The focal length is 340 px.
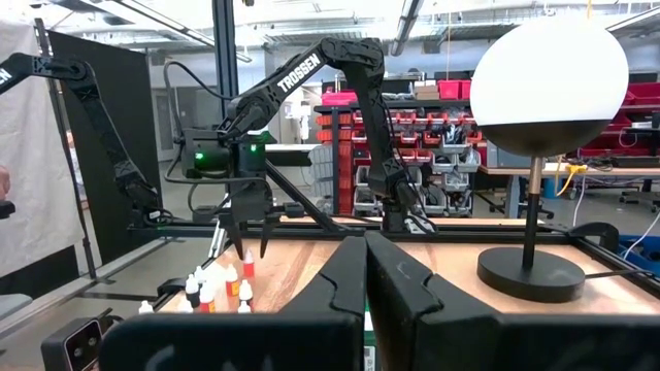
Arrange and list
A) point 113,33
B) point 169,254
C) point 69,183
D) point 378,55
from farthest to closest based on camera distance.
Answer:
1. point 113,33
2. point 169,254
3. point 69,183
4. point 378,55

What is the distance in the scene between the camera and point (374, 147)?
2.255 feet

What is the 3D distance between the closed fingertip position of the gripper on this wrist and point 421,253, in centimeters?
58.9

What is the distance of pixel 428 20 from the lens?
459.6 centimetres

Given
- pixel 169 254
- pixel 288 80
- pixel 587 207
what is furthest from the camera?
pixel 587 207

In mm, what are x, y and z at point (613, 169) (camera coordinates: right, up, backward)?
(1782, 110, -2093)

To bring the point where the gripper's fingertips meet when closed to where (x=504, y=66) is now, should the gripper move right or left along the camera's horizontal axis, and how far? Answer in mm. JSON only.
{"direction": "right", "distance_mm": 232}

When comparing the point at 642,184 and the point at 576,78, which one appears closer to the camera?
the point at 576,78

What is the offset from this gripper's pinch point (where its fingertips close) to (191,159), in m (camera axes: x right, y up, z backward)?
(-0.219, 0.060, -0.385)

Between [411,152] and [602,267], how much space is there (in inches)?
66.94

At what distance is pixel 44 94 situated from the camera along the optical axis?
6.576ft

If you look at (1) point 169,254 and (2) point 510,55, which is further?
(1) point 169,254

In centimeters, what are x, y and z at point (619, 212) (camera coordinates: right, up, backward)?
(278.5, -25.1, -320.1)

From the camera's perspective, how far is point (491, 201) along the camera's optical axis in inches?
131.06

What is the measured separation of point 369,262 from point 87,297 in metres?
2.658

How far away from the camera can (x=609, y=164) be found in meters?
2.186

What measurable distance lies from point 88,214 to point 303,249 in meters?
2.413

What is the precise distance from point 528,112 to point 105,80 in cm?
289.4

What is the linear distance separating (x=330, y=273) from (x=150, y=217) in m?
0.854

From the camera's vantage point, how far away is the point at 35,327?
1.790m

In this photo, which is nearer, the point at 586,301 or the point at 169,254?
the point at 586,301

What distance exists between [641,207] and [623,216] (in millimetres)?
512

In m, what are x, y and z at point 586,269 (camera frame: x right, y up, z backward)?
(0.436, -0.141, -0.566)

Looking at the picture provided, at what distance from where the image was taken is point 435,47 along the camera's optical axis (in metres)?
4.696

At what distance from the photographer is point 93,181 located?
2.333 meters

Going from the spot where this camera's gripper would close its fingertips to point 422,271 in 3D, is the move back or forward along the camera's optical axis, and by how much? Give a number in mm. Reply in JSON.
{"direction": "back", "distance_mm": 33}

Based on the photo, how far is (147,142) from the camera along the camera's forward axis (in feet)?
9.489
